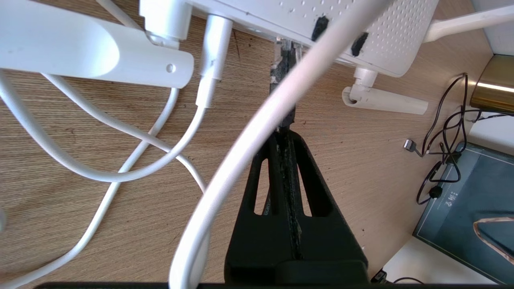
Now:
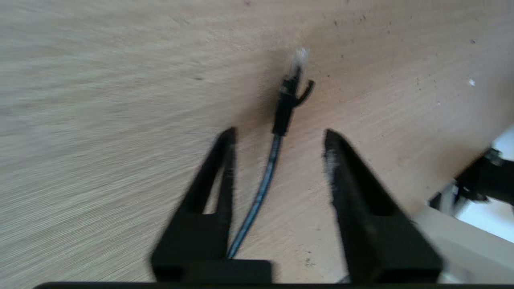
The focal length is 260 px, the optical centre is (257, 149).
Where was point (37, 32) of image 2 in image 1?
out of view
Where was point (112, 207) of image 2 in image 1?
out of view
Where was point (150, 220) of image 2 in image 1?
out of view
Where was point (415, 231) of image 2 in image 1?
on the gripper
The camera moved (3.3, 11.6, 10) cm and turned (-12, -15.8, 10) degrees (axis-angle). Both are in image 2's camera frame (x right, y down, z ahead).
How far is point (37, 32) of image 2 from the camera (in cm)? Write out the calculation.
In image 1: out of view, so can't triangulate
Estimated depth ≈ 8.4 cm
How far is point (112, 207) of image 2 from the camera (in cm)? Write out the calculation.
In image 1: out of view, so can't triangulate
Estimated depth ≈ 12.4 cm
